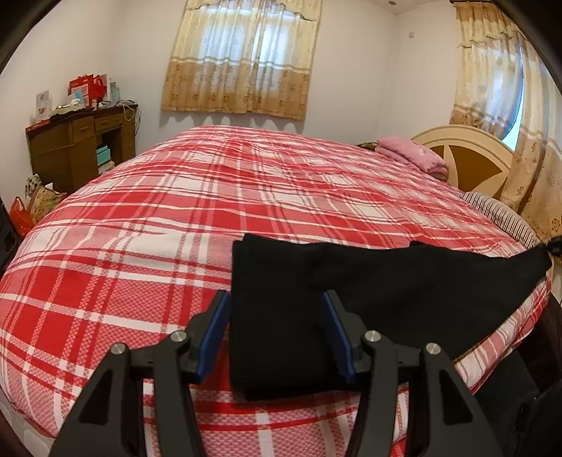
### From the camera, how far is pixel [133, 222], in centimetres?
18.7 centimetres

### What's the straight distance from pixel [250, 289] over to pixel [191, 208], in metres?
0.149 metres

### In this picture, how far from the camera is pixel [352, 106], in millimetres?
2028 millimetres

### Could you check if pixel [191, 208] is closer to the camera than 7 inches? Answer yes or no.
no

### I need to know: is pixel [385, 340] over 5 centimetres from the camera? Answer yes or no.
yes

